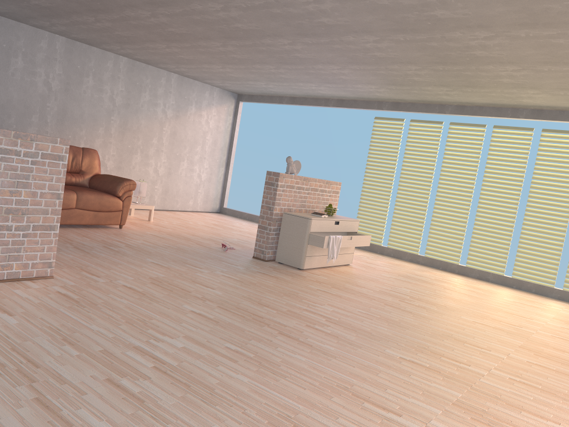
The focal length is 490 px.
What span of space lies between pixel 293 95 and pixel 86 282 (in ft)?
20.0

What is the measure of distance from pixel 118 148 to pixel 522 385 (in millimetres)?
6913

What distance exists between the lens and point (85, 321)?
117 inches

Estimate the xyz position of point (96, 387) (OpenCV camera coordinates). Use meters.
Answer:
(-0.84, 0.78, 2.20)

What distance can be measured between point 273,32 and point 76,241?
118 inches

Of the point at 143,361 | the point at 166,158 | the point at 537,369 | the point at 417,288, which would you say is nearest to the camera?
the point at 143,361

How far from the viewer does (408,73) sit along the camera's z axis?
5863mm

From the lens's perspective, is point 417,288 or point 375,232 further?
point 375,232

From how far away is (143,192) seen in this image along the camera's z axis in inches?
296

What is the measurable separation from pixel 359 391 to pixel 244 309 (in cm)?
136

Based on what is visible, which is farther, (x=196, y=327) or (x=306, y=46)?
(x=306, y=46)

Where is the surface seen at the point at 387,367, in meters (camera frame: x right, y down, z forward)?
(0.63, 0.95, 3.03)

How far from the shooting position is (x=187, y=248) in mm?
5843

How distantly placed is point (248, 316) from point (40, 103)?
5232mm

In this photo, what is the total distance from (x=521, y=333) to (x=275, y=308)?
2.26 metres

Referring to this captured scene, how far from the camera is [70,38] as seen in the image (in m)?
7.11

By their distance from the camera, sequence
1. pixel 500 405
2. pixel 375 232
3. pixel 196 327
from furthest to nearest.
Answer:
pixel 375 232
pixel 196 327
pixel 500 405

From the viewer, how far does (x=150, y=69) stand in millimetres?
8336

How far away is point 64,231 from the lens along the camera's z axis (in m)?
5.66

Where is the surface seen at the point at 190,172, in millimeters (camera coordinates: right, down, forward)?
(-1805, -793, 9444)

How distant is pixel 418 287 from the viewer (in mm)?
5755

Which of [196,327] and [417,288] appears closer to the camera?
[196,327]

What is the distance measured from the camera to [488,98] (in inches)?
258
